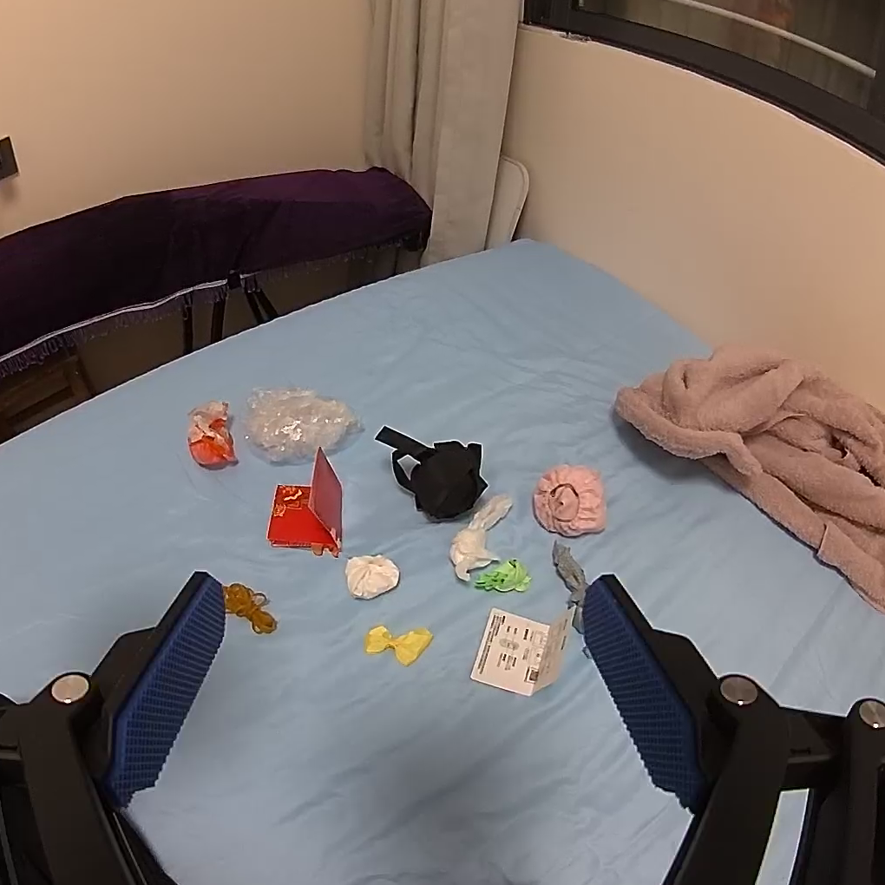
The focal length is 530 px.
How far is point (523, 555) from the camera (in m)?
0.60
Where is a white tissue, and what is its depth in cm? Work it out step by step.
Position in the image: (372, 574)
Edge pixels: (345, 577), (399, 577)
Size in pixels = 399 − 345 = 54 px
Physical size ≈ 5.8 cm
Distance = focal length × physical size / size in pixels = 530 × 5.8 / 54 = 56.9 cm
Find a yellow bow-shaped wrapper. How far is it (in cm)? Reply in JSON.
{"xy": [406, 645], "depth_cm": 52.2}
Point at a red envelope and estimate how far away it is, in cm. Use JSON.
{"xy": [296, 504], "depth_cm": 63.8}
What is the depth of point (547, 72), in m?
0.90
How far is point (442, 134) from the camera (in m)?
0.99
